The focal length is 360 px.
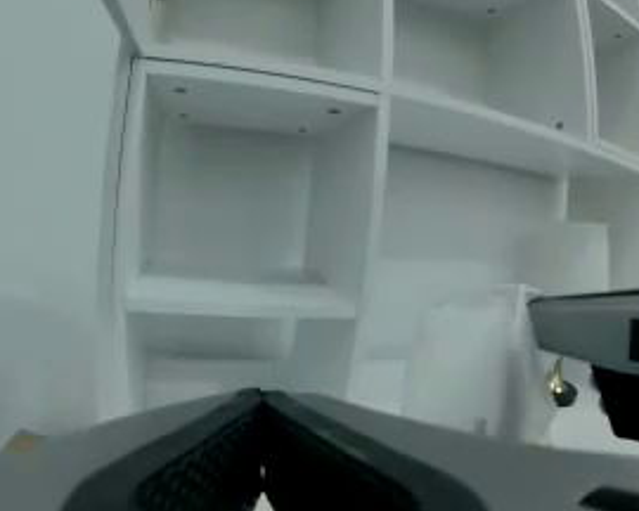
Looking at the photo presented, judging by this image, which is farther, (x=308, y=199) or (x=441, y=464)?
(x=308, y=199)

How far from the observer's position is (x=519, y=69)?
0.64 metres

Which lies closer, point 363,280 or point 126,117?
point 126,117

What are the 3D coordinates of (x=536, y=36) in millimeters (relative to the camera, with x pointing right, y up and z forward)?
(436, 406, 580)

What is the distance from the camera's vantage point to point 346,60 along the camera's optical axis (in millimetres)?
464

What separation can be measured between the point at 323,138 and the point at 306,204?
129mm

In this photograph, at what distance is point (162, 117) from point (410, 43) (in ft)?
1.67

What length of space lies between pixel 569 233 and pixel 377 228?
22.03 inches

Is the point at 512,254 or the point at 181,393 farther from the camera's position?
the point at 512,254

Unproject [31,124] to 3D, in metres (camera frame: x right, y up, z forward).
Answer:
(-0.487, 0.217, 0.463)

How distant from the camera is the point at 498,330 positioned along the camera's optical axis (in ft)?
0.55

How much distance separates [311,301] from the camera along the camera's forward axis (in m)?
0.41

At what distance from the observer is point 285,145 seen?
1.966 feet

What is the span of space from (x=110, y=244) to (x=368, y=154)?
0.30m

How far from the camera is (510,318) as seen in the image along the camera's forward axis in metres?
0.17

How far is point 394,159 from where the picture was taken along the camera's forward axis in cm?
67.9

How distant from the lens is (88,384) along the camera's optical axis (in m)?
0.56

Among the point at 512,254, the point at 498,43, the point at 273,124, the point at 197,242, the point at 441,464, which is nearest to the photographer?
the point at 441,464

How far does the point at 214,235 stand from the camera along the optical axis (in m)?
0.59

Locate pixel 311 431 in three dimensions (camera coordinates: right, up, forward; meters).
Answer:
(-0.001, -0.046, 0.090)

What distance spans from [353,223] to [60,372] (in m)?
0.58

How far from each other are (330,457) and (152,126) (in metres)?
0.43

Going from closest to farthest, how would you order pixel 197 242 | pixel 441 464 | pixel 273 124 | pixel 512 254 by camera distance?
pixel 441 464 → pixel 273 124 → pixel 197 242 → pixel 512 254
